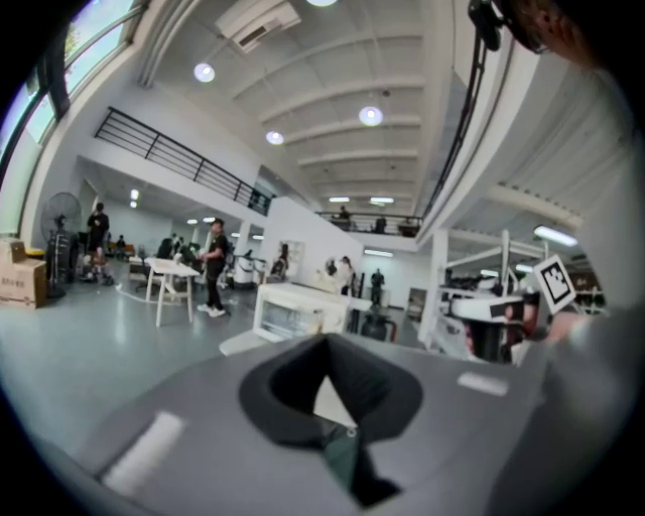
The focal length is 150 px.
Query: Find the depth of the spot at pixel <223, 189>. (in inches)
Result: 155.6 in
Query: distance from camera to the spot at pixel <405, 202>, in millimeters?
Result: 7551 mm
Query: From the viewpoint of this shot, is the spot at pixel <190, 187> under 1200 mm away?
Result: No
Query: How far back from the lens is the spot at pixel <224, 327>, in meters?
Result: 1.933 m
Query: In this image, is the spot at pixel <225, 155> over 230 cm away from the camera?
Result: Yes
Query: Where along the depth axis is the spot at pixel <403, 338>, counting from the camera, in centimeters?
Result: 270.0 cm
